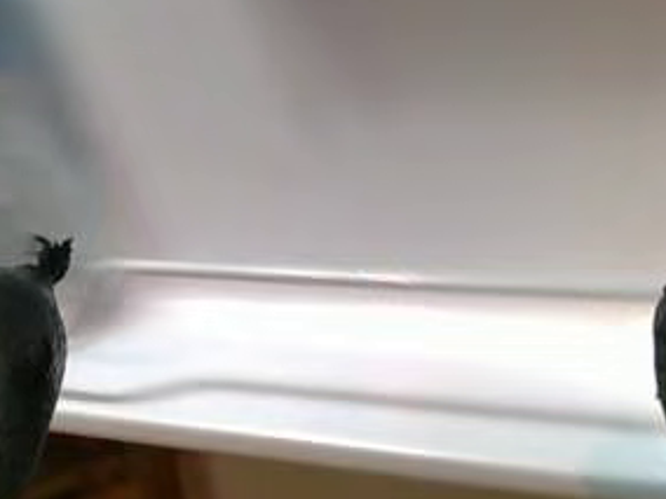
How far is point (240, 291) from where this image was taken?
32.9 cm

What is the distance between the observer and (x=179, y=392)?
29.6cm

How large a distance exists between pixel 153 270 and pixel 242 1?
10.4 cm

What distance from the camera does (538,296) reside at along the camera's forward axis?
29.6cm

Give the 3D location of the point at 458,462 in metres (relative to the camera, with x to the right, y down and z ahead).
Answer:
(0.033, 0.056, 0.255)

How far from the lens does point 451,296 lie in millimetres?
306

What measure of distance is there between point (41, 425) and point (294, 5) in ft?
0.717

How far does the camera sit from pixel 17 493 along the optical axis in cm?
8.5

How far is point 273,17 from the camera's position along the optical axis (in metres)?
0.290

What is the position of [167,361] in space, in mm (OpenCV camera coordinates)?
(-54, 37, 308)

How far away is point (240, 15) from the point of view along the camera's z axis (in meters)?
0.292

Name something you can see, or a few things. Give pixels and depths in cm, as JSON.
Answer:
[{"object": "lowest door shelf", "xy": [416, 380], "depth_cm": 28.2}]

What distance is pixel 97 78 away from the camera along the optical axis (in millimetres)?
306
